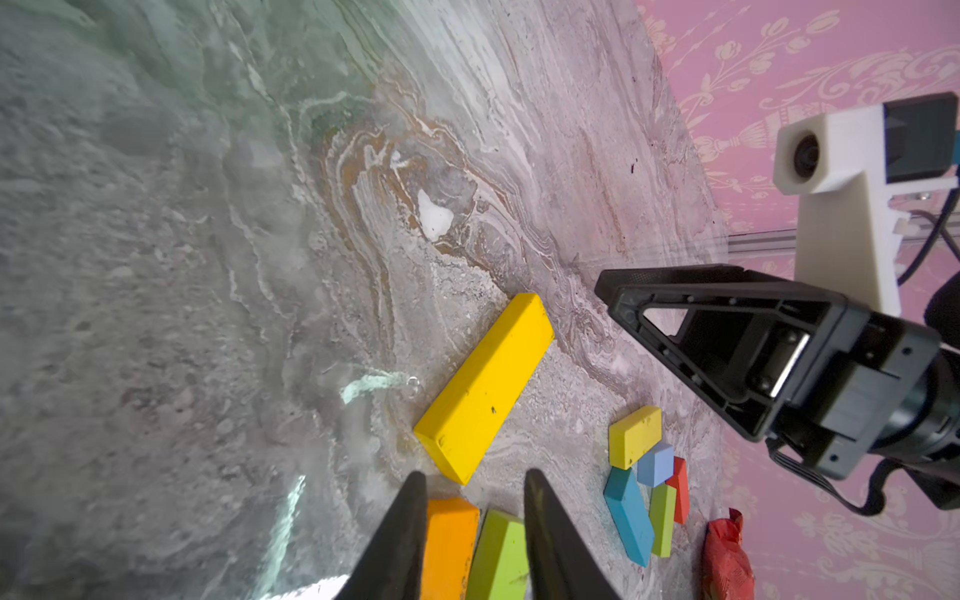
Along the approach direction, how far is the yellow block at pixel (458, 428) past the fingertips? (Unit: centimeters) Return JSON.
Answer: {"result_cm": 3.8}
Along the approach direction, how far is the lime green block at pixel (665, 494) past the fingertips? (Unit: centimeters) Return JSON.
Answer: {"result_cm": 15.2}
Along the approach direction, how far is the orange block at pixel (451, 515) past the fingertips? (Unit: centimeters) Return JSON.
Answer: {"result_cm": 2.2}
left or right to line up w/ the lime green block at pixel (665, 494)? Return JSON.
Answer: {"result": "right"}
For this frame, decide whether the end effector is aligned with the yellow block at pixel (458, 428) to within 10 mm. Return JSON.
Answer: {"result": false}
